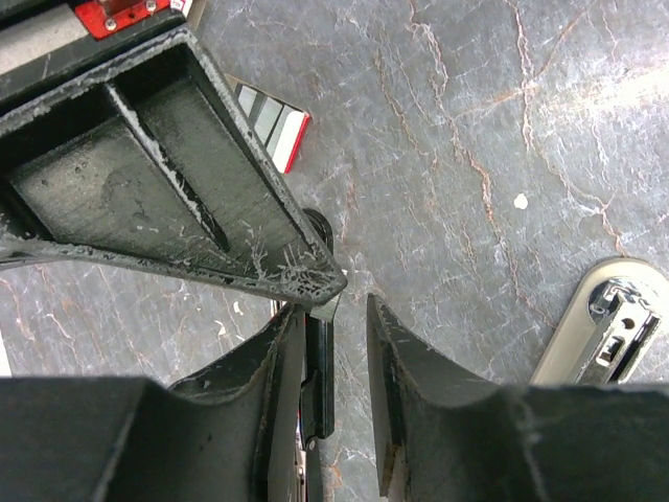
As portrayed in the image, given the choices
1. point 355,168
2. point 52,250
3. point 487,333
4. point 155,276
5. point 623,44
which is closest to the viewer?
point 52,250

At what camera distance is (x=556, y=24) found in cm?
19.1

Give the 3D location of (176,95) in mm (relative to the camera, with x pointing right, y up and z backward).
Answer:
(-44, 42, -109)

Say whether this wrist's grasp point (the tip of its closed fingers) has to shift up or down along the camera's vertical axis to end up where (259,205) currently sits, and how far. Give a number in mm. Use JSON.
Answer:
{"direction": "up", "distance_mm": 33}

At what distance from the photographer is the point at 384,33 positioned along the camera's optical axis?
0.227 metres

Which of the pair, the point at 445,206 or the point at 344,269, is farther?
the point at 344,269

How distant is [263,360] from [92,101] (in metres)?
0.072

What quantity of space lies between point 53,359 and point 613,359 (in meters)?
0.485

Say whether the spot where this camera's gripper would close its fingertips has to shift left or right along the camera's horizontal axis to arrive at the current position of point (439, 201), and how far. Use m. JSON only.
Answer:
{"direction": "right", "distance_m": 0.057}

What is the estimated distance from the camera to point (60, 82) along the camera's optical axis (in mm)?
89

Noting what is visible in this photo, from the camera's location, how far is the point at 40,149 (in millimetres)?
97

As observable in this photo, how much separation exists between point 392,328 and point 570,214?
0.141 m

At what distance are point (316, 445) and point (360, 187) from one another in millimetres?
171

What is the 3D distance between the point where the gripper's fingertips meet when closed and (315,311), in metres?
0.020

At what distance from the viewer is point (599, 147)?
191mm

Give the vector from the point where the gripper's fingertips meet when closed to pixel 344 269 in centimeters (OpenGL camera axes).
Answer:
(0.5, 0.9, -10.9)

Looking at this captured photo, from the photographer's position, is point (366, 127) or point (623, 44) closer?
point (623, 44)

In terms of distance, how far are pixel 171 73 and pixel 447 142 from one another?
0.154m

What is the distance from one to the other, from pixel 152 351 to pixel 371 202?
238 mm

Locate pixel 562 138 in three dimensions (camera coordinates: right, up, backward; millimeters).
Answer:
(107, 55, -197)

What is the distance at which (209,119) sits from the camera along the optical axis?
0.367 feet

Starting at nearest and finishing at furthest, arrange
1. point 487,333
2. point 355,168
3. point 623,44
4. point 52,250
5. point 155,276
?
1. point 52,250
2. point 623,44
3. point 487,333
4. point 355,168
5. point 155,276

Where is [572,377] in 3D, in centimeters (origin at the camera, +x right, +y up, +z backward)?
(11.0, -6.0, -19.4)

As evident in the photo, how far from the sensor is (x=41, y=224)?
0.327 ft

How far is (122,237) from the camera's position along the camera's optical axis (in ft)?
0.346

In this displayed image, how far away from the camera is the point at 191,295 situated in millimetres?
319

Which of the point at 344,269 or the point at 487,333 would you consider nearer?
the point at 487,333
